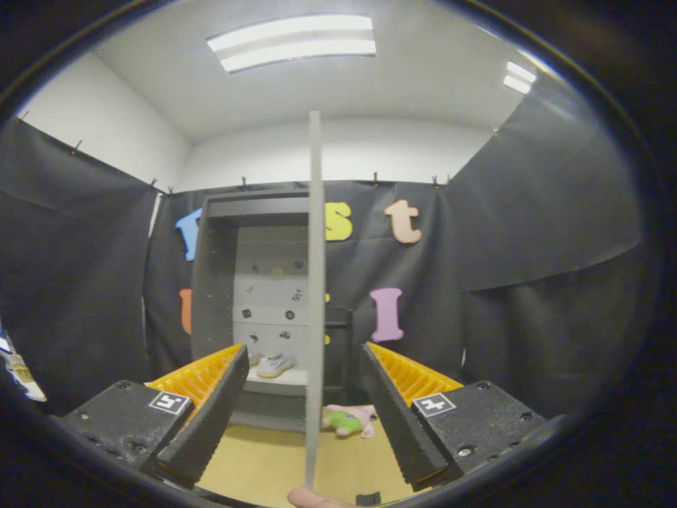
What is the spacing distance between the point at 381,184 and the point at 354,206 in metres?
0.258

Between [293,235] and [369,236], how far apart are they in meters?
0.482

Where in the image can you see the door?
(314, 248)

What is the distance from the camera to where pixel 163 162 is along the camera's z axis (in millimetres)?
1544

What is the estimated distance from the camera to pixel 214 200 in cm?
66.6

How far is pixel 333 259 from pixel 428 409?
114.3 centimetres

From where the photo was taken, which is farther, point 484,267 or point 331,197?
point 331,197

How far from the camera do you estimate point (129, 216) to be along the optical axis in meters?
0.903

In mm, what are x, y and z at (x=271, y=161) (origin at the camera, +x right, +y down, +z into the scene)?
(-550, -928, 1787)

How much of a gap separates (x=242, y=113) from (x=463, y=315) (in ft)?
8.678

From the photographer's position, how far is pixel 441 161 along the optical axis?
1.623 meters

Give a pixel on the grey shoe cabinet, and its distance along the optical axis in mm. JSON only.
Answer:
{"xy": [217, 254], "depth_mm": 732}

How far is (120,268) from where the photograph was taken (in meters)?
0.824

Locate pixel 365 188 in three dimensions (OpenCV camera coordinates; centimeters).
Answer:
(17.4, -45.3, 135.5)

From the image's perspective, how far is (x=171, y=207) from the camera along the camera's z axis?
46.19 inches

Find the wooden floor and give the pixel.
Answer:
[260,465]

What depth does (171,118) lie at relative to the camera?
4.925ft

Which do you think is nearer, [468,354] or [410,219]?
[468,354]

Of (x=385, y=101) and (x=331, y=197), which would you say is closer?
(x=331, y=197)

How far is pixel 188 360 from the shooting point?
34.99 inches
